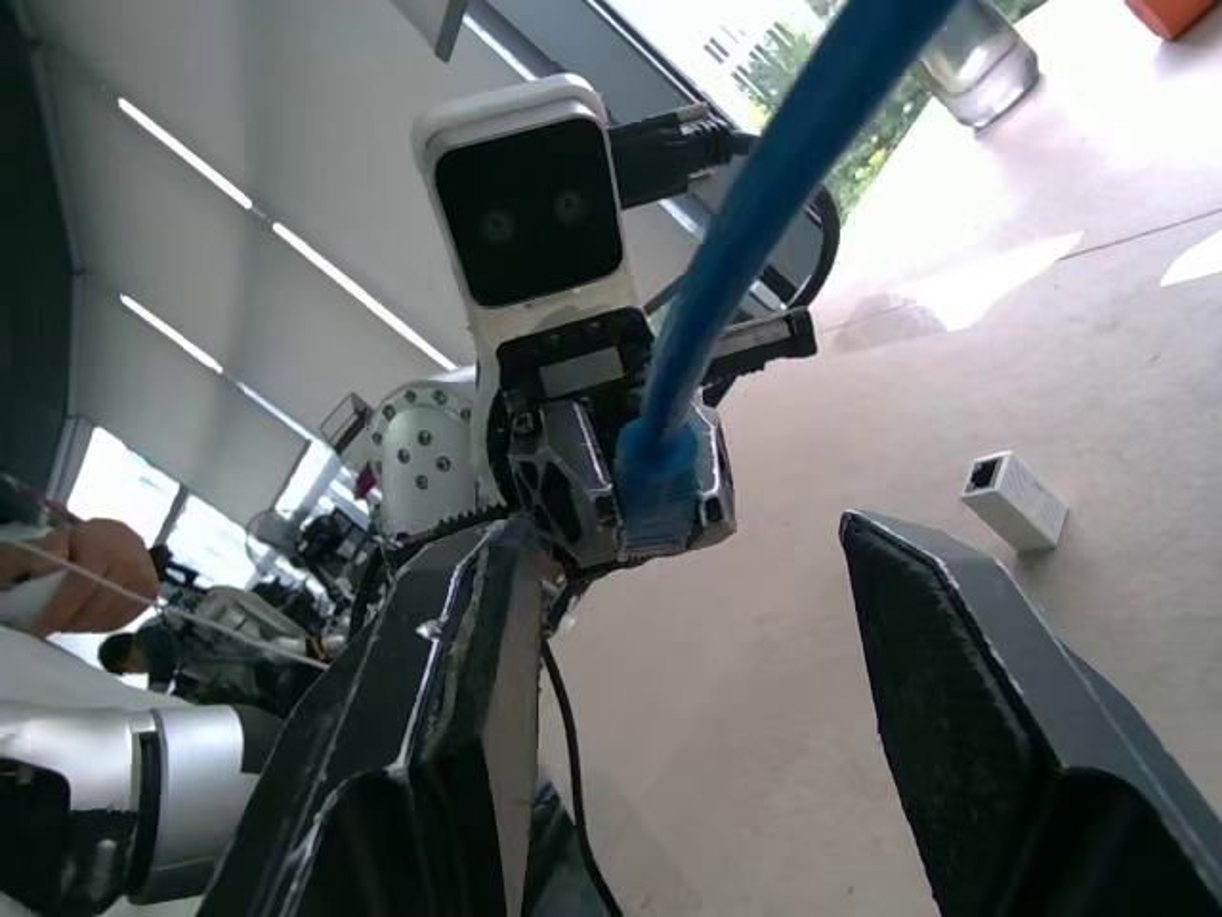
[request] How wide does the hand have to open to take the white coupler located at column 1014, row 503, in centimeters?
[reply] 2.4 centimeters
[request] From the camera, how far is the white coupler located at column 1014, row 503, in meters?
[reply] 0.271 meters
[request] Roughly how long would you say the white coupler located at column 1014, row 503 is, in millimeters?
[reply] 41 millimeters
